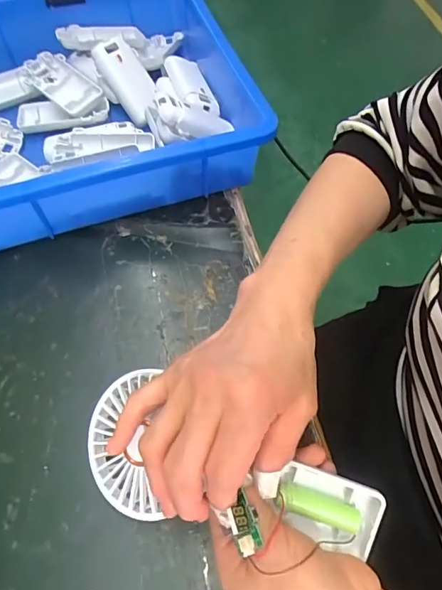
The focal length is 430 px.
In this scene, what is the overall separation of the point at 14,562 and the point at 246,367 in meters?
0.216

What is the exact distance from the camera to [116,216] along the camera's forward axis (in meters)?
0.408

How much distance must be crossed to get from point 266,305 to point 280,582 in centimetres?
13.9

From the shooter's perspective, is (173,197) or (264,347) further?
(173,197)

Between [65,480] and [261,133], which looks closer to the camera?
[65,480]

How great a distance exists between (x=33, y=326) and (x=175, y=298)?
0.122m

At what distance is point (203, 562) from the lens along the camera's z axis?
283 millimetres

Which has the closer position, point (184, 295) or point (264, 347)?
point (264, 347)

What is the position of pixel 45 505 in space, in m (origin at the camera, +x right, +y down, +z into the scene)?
(-0.121, 0.145, 0.298)

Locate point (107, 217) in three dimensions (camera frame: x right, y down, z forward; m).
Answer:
(-0.107, -0.073, 0.405)

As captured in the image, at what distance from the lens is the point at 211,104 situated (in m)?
0.437

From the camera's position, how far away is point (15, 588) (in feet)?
0.903

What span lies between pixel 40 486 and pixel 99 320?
13.1 cm

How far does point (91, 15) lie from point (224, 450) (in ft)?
1.769

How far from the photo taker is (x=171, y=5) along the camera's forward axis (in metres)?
0.519

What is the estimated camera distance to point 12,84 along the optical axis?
50.5 cm

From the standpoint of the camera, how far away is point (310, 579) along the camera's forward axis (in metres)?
0.205

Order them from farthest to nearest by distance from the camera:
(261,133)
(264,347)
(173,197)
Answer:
(173,197) > (261,133) > (264,347)

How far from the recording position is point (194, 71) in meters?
0.482

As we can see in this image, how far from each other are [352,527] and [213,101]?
0.400 meters

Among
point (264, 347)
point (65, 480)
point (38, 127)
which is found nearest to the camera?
point (264, 347)

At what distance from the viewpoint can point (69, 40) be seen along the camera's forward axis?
0.495 meters

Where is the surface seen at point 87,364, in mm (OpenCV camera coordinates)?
(-108, 56, 346)
